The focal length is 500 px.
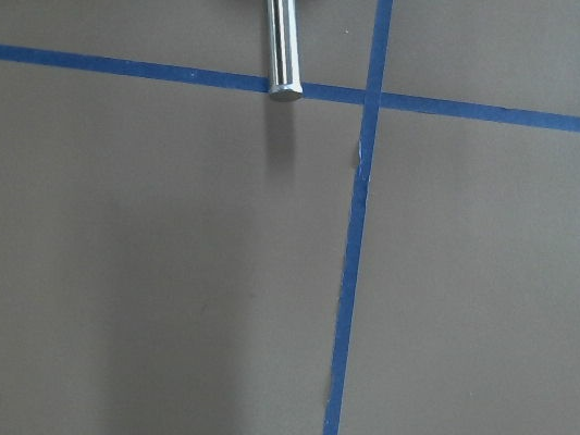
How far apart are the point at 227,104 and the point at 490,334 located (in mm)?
228

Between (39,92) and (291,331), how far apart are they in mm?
225

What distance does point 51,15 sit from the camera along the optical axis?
0.33 metres

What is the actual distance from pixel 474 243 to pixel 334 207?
0.312 ft

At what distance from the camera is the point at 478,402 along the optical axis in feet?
1.07

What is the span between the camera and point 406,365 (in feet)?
1.07

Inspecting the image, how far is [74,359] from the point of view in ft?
1.09

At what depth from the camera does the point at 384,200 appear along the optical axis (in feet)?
1.07

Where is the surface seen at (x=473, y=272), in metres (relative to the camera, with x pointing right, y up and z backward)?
(0.121, -0.036, -0.326)

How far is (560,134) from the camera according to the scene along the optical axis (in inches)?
12.82

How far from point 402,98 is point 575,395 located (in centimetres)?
22.7

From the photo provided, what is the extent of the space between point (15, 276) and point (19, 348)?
0.153 feet

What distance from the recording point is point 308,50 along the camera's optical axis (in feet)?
1.07

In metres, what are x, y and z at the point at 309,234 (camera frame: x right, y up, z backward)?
(0.013, -0.011, -0.328)

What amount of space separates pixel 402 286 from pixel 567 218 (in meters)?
0.12

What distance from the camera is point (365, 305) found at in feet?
1.07

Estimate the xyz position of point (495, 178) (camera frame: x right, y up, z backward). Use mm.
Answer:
(135, 25, -326)

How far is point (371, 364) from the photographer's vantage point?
0.33 metres
